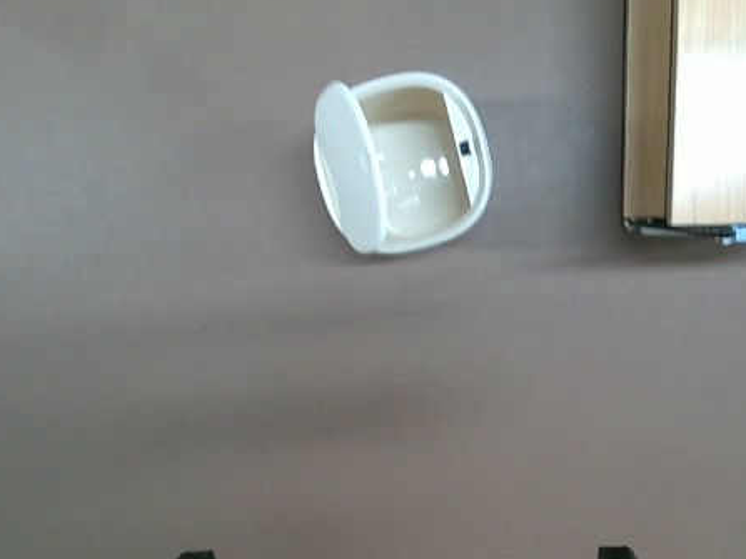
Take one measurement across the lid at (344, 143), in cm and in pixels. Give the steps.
Real size: about 12.5 cm
Opposite edges: (329, 85), (374, 249)
Size in pixels = sqrt((374 - 329)^2 + (249 - 85)^2) = 170 px
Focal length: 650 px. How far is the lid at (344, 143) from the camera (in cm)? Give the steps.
Depth = focal length * real size / size in pixels = 650 * 12.5 / 170 = 47.8 cm
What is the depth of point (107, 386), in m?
0.672
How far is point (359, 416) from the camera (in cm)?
67.0
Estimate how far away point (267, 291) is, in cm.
64.9
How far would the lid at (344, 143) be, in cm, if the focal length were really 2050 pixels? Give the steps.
Depth = focal length * real size / size in pixels = 2050 * 12.5 / 170 = 150.7 cm
